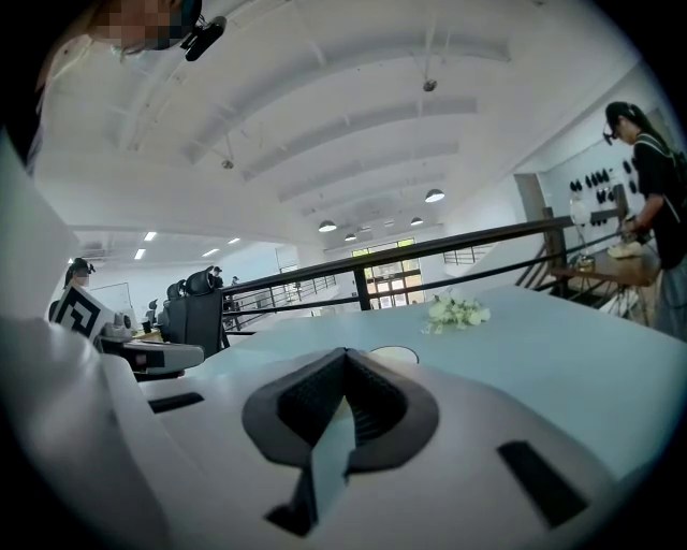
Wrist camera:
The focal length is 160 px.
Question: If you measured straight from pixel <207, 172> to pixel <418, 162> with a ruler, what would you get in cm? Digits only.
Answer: 508

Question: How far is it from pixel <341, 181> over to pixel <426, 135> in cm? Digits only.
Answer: 250

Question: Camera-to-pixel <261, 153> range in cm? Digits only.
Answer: 281

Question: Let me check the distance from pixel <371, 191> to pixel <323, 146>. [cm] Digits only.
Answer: 222

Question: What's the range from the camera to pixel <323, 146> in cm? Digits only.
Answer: 309

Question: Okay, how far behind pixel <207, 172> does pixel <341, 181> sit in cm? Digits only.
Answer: 186

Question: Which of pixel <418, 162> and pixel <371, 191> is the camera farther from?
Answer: pixel <371, 191>

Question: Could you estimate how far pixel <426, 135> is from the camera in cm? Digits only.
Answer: 285

